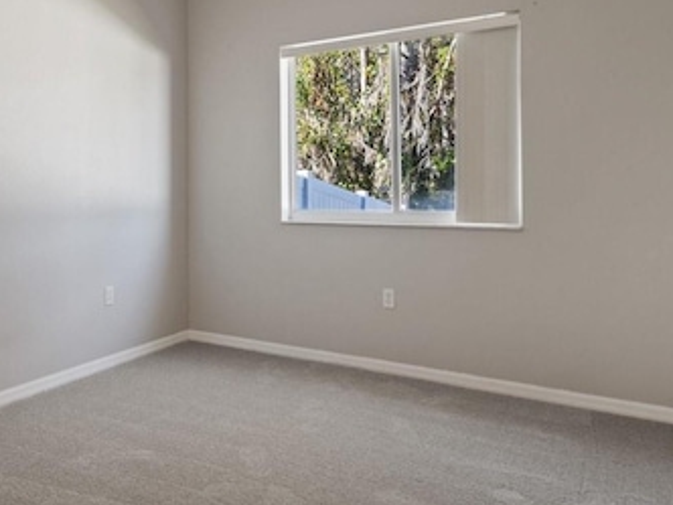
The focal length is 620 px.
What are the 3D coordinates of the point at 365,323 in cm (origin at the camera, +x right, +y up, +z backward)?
(15, -40, -383)

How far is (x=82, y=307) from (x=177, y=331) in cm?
94

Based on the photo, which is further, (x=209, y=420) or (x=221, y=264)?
(x=221, y=264)

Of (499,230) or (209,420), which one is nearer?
(209,420)

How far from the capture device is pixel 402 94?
3.72 metres

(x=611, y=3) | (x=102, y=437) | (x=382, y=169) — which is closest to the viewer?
(x=102, y=437)

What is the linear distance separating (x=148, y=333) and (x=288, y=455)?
1.75 m

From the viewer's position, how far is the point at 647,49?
3073 millimetres

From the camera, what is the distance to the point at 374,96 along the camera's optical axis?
3805 millimetres

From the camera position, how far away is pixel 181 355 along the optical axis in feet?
12.9

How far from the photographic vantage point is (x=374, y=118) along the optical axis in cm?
383

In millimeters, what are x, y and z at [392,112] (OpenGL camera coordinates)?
(316, 840, -3742)

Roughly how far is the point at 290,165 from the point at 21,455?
7.73 feet

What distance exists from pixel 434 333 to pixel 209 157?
184cm

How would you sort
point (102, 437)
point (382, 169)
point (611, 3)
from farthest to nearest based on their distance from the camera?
1. point (382, 169)
2. point (611, 3)
3. point (102, 437)

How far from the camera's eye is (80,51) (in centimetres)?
325

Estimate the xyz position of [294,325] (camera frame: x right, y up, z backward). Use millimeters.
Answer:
(-284, -452, -4033)

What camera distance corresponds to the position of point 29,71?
2.94m

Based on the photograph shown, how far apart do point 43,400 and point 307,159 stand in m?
2.13

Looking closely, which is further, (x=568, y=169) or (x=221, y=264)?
(x=221, y=264)

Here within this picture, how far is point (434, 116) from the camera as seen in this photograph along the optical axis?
12.0 feet

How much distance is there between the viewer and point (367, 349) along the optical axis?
3842mm

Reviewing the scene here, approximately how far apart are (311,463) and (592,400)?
1.54 meters
